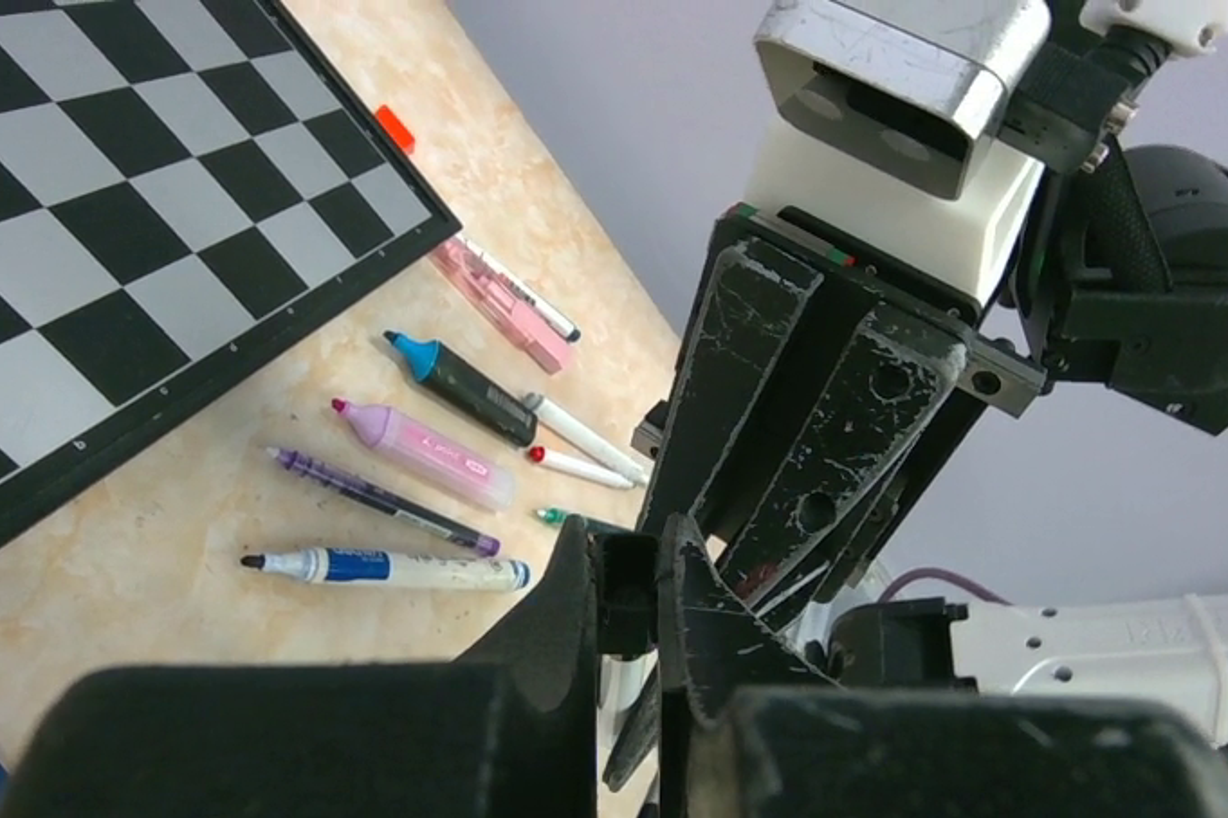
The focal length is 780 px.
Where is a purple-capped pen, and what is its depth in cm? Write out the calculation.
Position in the image: (334, 478)
Opposite edges: (267, 450), (499, 550)
Apparent size = √((499 - 267)² + (550 - 450)²) = 253 px
Physical size ≈ 11.8 cm
Distance = focal length × physical size / apparent size = 780 × 11.8 / 253 = 36.4 cm
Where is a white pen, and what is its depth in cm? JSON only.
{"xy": [563, 463], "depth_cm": 45.6}
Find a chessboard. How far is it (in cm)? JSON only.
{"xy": [143, 193], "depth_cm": 30.7}
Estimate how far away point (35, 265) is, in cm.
26.4
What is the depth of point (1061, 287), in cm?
21.5
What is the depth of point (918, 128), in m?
0.130
